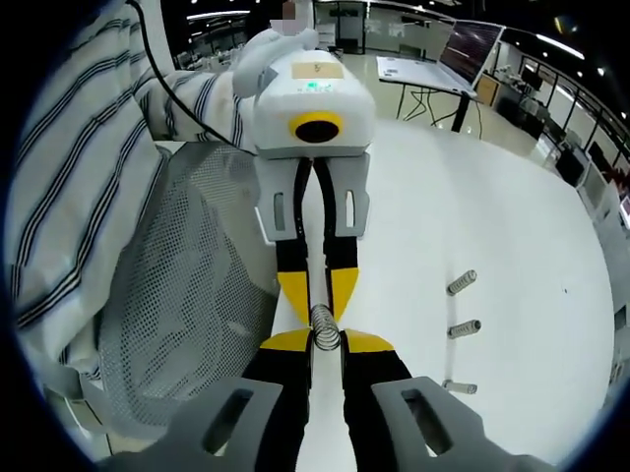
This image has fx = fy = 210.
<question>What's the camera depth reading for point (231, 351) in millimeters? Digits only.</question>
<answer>211</answer>
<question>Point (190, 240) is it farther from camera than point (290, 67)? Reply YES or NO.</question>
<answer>YES</answer>
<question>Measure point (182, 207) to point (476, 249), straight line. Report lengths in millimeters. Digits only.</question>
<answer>418</answer>
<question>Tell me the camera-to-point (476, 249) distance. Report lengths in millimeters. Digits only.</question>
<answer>272</answer>
